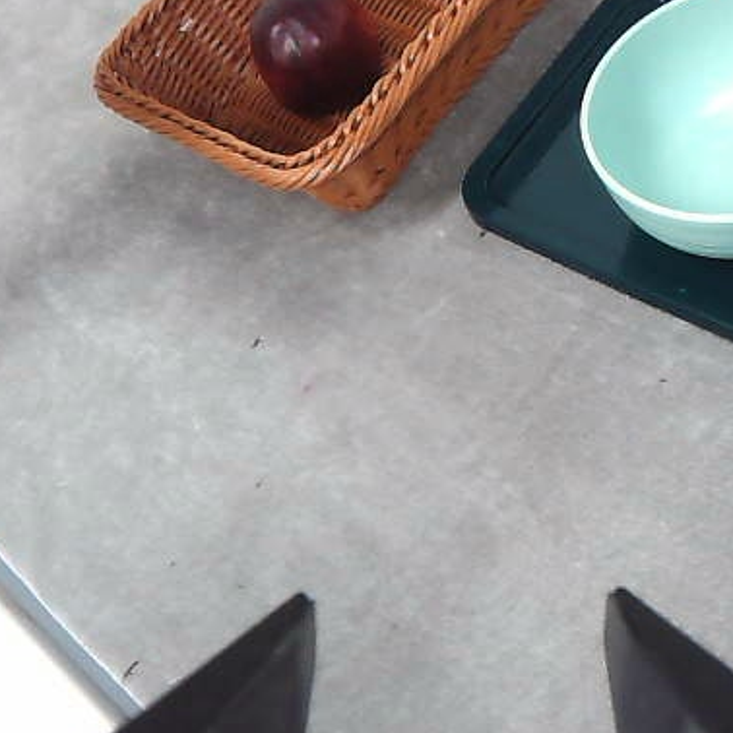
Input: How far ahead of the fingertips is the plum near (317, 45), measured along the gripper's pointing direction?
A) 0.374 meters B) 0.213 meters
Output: A
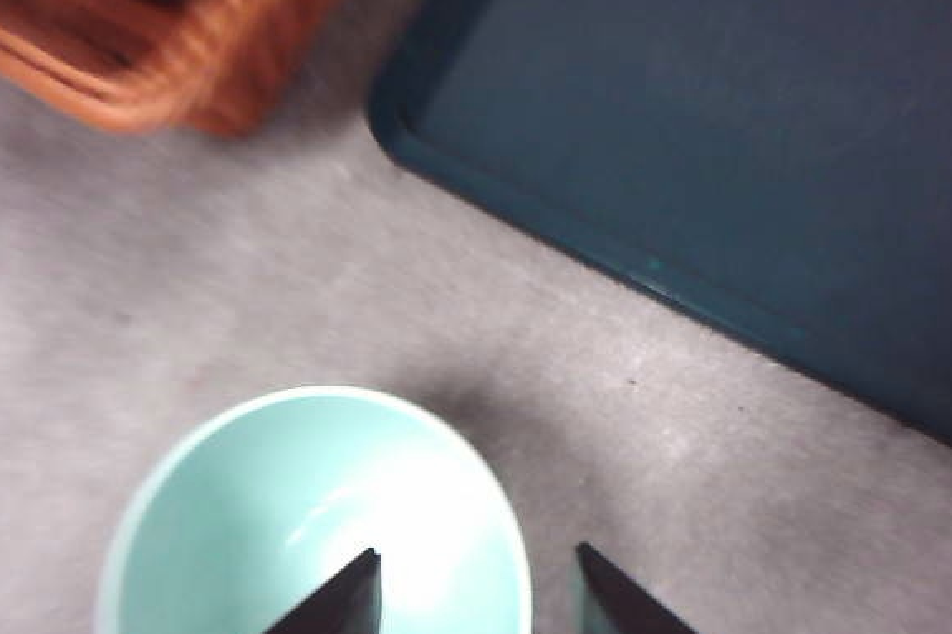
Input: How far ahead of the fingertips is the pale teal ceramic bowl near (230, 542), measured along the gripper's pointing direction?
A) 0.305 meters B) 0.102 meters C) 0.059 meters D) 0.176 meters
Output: B
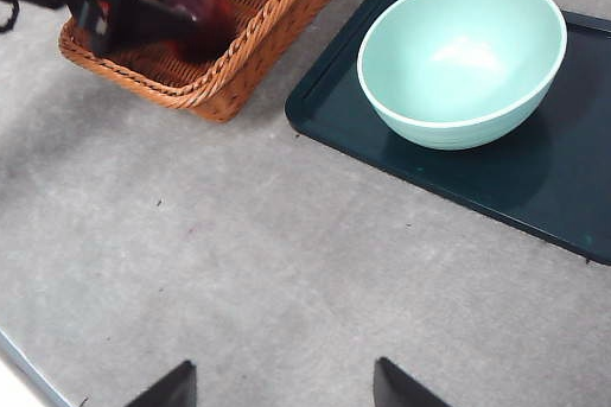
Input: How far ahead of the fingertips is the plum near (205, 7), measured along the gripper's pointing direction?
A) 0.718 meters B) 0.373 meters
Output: B
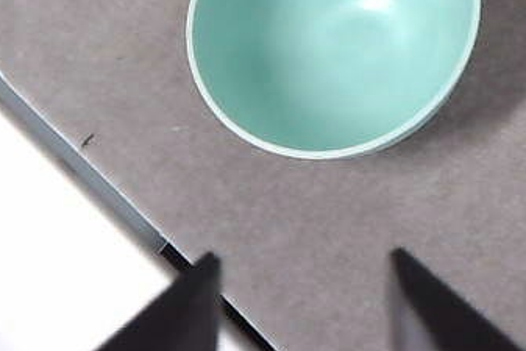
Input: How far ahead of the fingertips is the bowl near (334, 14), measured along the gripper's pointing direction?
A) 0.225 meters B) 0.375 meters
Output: A
